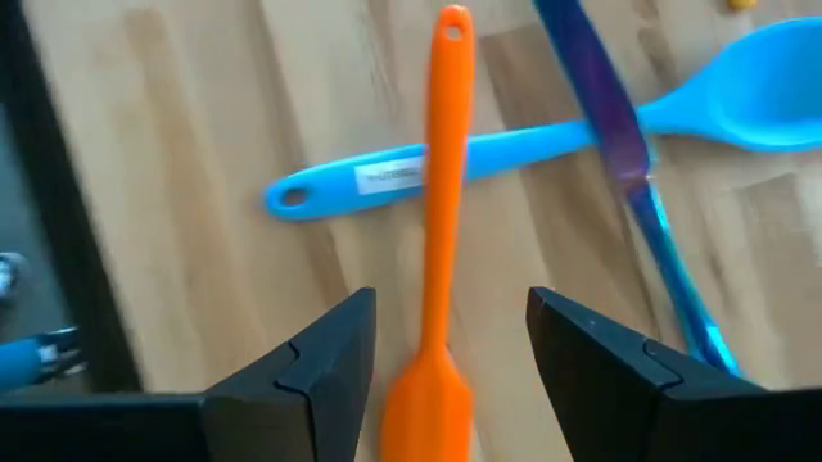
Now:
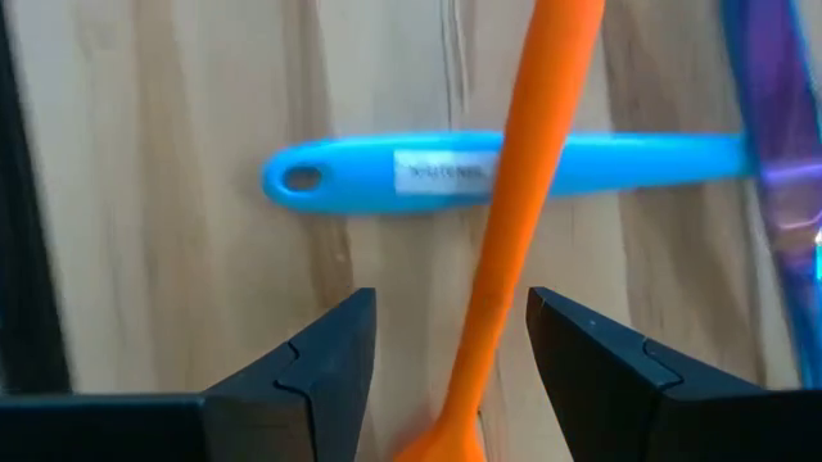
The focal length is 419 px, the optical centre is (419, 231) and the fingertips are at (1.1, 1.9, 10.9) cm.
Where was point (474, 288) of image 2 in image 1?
[426, 258]
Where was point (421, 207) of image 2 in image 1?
[380, 202]
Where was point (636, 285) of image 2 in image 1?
[544, 235]
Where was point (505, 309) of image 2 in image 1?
[449, 268]
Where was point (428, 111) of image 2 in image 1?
[373, 136]
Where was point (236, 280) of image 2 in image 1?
[255, 278]
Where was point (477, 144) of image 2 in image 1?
[410, 153]
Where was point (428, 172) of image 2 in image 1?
[380, 178]
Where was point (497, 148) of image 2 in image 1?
[424, 153]
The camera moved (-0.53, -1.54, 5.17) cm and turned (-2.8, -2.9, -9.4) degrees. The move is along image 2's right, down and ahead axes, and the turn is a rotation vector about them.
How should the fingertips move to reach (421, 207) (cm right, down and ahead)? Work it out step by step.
Match in image 1: (380, 202)
Lens distortion: small
With the camera's turn undone = (380, 202) rotated by (2.8, 2.9, 9.4) degrees = (408, 177)
Shift in y = 177 - 207 = -30 px
Pixels from centre = 177 - 231 = -54 px
Depth = (focal length × move down - pixels from centre × move ahead) / shift = (419 × (-1.54) - (-54) × 5.17) / (-30) = (-645.26 - (-279.18)) / (-30) = -366.08 / (-30) = 12.2 cm
Right of the camera = (x - centre x) × depth / focal length = (421 - 419) × 12.2 / 419 = 0.1 cm
Down from the camera = (y - centre y) × depth / focal length = (207 - 231) × 12.2 / 419 = -0.7 cm
Offset = (right, down, depth) - fingertips = (0.1, -0.7, 12.2) - (1.1, 1.9, 10.9) = (-1.0, -2.6, 1.3) cm
Is that point where the fingertips would close? no
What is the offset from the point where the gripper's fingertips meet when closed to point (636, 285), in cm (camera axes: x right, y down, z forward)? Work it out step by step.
Match in image 1: (544, 235)
Lens distortion: small
With the camera's turn undone = (544, 235) rotated by (2.8, 2.9, 9.4) degrees = (567, 237)
Shift in x = 567 - 636 = -69 px
Pixels from centre = 567 - 419 = 148 px
Depth = (focal length × move right - pixels from centre × move ahead) / shift = (419 × (-0.53) - 148 × 5.17) / (-69) = (-222.07 - 765.16) / (-69) = -987.23 / (-69) = 14.3 cm
Right of the camera = (x - centre x) × depth / focal length = (636 - 419) × 14.3 / 419 = 7.4 cm
Down from the camera = (y - centre y) × depth / focal length = (285 - 231) × 14.3 / 419 = 1.8 cm
Offset = (right, down, depth) - fingertips = (7.4, 1.8, 14.3) - (1.1, 1.9, 10.9) = (6.3, -0.1, 3.4) cm
Is that point where the fingertips would close? no
